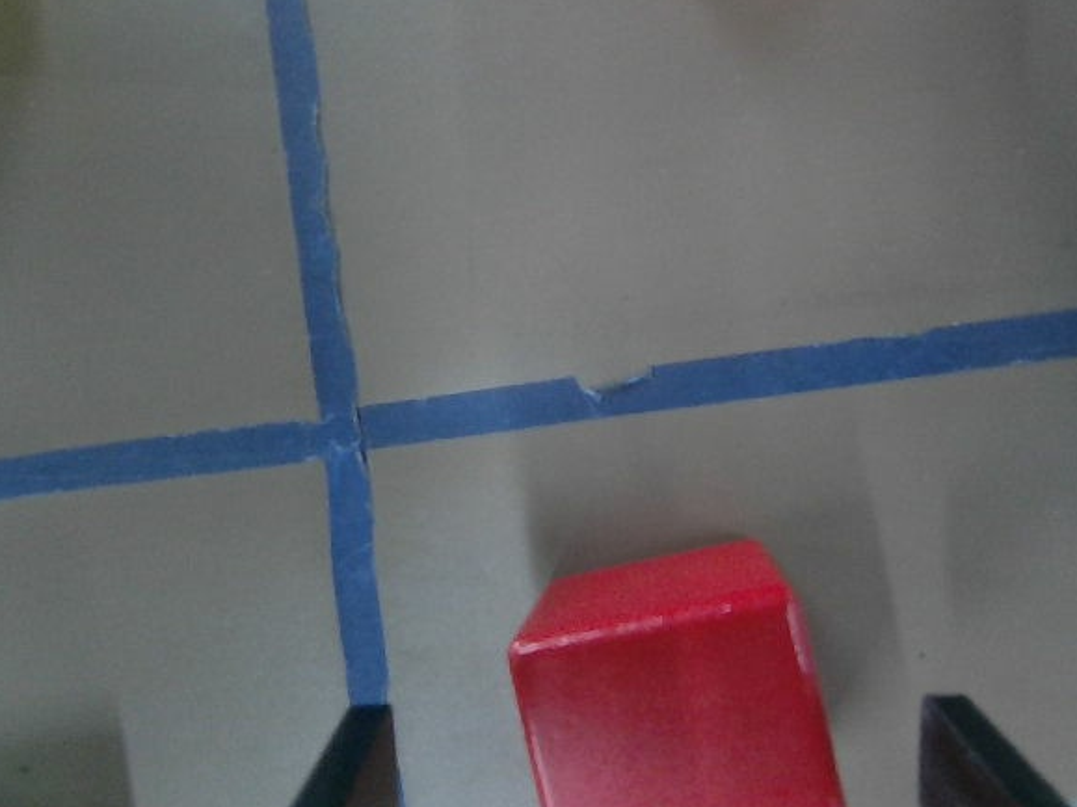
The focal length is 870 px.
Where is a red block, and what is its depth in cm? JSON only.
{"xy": [676, 705], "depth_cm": 14.0}
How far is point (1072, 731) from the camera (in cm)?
18.1
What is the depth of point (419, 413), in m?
0.193
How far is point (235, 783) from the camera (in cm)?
19.9
